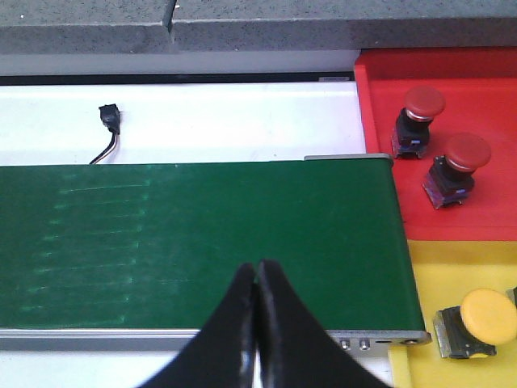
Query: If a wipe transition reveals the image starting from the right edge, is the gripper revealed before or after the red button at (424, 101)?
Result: after
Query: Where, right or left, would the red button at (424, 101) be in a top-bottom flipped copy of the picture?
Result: right
